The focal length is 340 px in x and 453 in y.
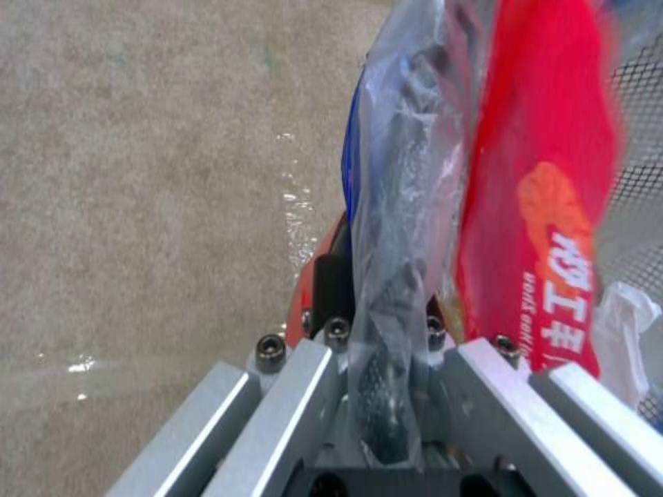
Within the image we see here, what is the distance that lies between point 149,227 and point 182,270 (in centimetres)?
6.5

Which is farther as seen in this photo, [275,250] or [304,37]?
[304,37]

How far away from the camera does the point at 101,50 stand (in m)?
0.53

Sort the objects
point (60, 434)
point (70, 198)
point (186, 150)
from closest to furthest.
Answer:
point (60, 434) → point (70, 198) → point (186, 150)

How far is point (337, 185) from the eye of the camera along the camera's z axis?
0.56 meters

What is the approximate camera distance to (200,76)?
0.56 meters

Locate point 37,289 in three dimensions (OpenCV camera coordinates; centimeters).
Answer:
(-33.6, 3.5, 38.1)

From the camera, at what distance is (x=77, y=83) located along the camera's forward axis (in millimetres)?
492

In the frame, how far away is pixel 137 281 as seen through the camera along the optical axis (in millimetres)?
415

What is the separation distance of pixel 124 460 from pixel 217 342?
0.13 m

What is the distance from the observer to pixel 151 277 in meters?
0.42

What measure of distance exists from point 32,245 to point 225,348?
0.24 meters

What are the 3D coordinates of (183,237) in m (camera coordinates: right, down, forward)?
(-0.199, -0.011, 0.451)

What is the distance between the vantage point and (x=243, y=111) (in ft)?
1.83

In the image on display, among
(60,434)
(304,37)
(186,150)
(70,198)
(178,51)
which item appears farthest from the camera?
(304,37)

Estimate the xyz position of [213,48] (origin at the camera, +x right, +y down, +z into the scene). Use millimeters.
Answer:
(-210, -265, 592)

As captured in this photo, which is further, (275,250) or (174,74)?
(174,74)

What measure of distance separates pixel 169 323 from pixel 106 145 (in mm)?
222

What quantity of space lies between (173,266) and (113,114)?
0.21m

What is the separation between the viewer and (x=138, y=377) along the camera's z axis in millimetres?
378

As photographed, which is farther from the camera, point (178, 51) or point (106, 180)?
point (178, 51)

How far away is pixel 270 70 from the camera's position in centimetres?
61.0

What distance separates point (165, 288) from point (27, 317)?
139mm
